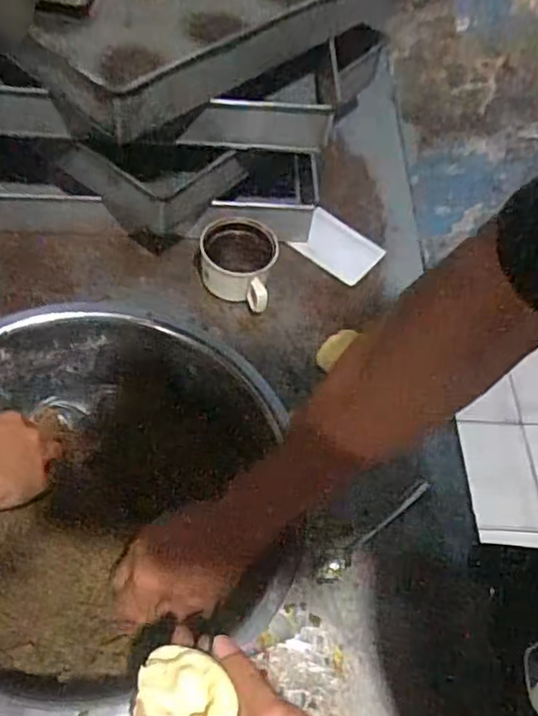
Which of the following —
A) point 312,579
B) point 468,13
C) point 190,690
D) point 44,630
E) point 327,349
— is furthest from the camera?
point 468,13

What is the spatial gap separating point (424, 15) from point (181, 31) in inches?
23.63

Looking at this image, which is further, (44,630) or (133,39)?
(133,39)

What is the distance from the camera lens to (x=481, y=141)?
57.06 inches

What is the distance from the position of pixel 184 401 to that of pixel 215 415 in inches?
1.37

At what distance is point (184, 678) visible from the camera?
13.75 inches

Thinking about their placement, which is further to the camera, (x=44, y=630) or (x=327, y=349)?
(x=327, y=349)

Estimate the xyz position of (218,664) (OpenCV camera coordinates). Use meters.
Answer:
(-0.031, 0.191, 0.358)

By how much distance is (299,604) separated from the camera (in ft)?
1.83

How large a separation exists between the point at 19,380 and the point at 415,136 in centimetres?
108.3

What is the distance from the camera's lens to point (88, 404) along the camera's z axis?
0.62 m

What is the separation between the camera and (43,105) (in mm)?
691

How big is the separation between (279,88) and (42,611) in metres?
0.69

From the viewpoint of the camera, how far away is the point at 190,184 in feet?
2.55

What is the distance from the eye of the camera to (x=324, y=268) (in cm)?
84.5

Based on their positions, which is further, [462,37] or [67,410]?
[462,37]

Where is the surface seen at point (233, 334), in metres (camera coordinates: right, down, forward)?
(-0.045, -0.024, 0.757)

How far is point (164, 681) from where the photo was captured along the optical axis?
13.77 inches

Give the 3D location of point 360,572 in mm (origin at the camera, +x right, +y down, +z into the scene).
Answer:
(87, 208, 583)

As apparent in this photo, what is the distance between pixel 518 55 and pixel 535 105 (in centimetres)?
14.3

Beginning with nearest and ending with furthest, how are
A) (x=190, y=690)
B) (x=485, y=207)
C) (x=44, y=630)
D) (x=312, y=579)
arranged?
(x=190, y=690)
(x=44, y=630)
(x=312, y=579)
(x=485, y=207)

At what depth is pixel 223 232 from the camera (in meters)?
0.78

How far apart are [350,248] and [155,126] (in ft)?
0.98
